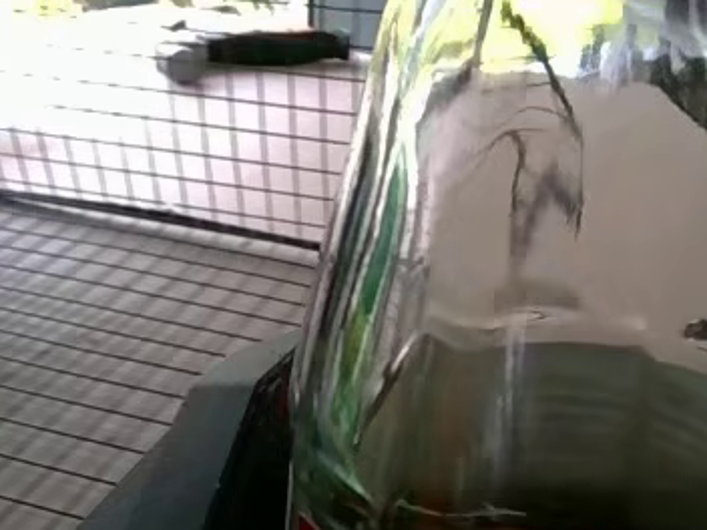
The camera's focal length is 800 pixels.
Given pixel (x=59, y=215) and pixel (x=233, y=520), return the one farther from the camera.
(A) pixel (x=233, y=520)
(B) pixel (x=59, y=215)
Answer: B
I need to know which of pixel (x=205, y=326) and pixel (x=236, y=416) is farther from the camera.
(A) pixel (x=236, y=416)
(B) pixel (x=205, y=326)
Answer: B
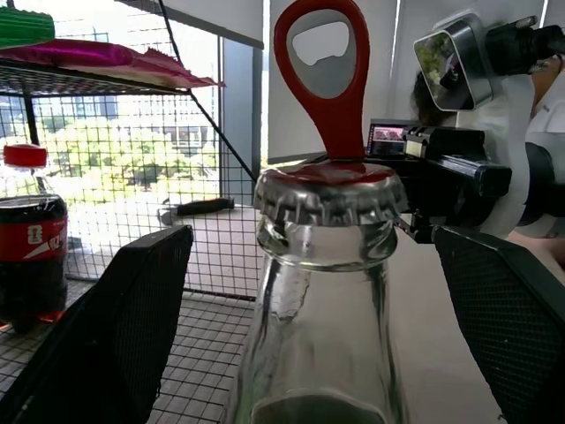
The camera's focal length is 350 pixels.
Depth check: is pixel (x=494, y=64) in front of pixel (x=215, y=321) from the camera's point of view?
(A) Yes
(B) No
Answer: A
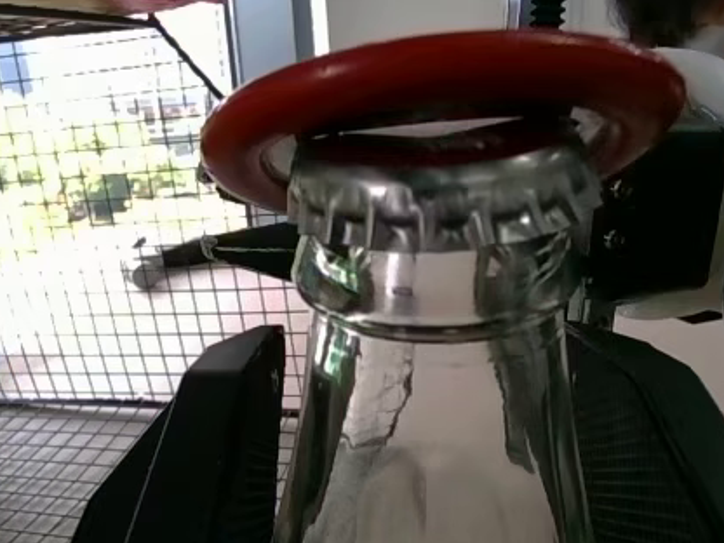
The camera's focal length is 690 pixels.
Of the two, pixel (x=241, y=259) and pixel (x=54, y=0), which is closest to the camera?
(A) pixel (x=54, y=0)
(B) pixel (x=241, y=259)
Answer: B
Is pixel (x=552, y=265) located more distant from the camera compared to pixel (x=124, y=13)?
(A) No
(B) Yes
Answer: A
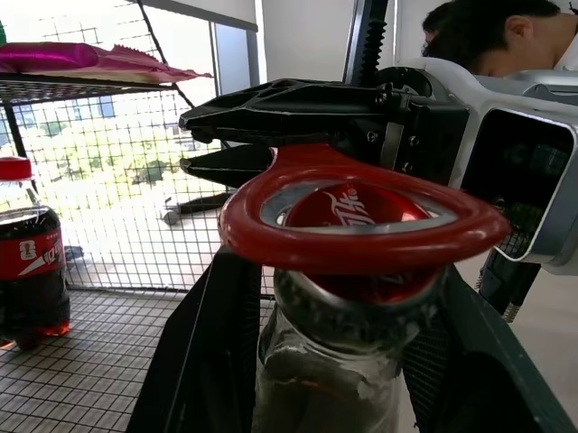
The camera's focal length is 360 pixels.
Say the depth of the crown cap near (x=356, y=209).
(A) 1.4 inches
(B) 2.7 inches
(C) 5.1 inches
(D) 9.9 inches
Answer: B
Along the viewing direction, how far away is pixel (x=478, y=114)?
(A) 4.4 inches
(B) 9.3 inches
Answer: A
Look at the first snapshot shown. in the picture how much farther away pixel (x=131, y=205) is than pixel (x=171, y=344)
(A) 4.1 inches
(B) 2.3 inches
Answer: A
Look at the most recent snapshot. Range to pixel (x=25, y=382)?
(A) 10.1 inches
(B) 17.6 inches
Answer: A
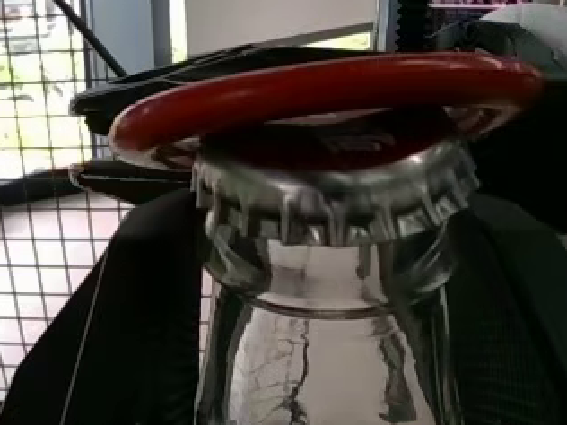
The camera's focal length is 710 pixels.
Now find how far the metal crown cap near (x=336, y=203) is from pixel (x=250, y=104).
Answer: 0.5 inches.
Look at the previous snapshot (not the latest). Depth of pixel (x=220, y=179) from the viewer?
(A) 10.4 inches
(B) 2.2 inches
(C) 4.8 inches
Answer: C
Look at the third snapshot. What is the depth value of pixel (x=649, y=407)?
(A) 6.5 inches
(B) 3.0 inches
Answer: B
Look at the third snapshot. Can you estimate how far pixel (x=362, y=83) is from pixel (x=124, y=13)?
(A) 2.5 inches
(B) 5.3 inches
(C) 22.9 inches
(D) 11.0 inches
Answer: D
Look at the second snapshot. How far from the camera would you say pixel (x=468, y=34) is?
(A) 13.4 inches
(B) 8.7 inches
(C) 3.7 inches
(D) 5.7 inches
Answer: D
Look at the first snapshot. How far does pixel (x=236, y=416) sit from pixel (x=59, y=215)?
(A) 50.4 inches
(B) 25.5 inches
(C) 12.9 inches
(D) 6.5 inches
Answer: C
